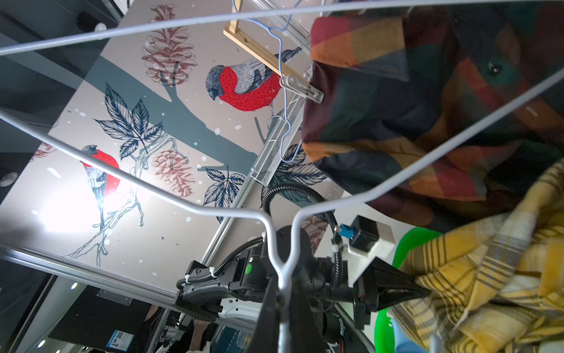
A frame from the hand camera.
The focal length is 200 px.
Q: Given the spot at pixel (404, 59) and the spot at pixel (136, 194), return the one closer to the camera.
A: spot at pixel (404, 59)
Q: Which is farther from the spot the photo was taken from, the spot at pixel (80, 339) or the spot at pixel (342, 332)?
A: spot at pixel (80, 339)
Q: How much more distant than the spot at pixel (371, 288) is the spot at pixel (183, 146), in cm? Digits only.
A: 41.8
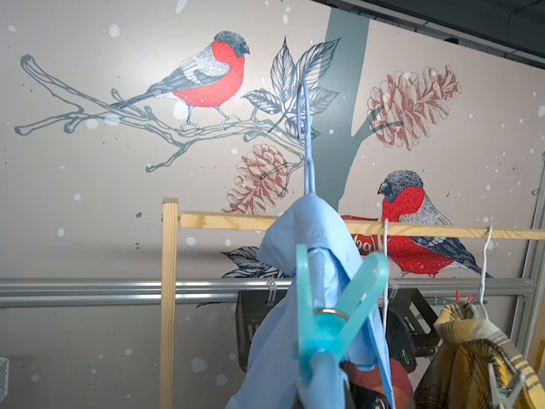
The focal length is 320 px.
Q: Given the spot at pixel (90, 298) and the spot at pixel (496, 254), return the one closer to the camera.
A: spot at pixel (90, 298)
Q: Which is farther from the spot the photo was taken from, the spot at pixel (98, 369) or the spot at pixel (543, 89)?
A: spot at pixel (543, 89)
